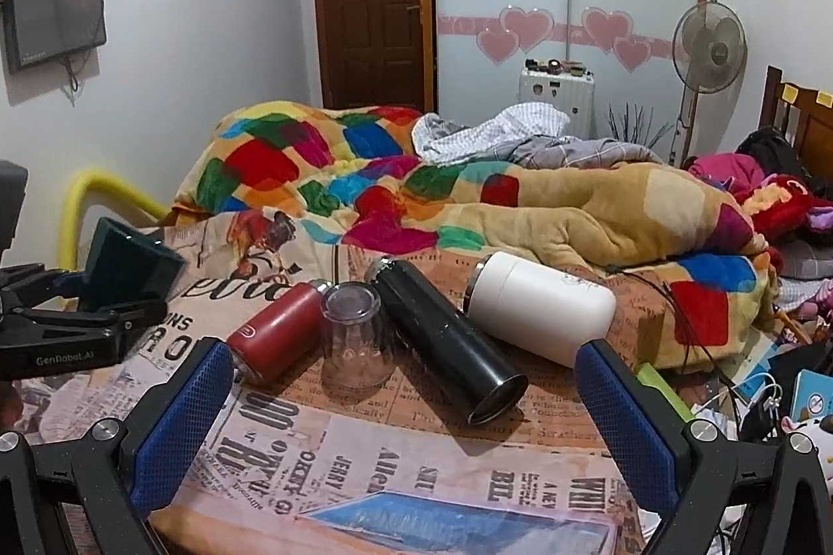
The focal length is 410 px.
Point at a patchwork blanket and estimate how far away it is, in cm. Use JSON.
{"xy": [412, 183], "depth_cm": 90.4}
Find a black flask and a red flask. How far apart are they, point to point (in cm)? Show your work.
Black flask: at (445, 341), depth ≈ 33.3 cm
Red flask: at (280, 328), depth ≈ 36.4 cm
Difference across the image ≈ 15.1 cm
Depth difference = 36.4 − 33.3 = 3.1 cm
Total distance = √(difference across the image² + depth difference²) = √(15.1² + 3.1²) = 15.4 cm
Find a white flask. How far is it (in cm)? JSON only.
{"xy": [541, 308], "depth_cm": 34.1}
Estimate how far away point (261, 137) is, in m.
0.93
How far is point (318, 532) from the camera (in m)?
0.24
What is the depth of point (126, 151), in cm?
132.4
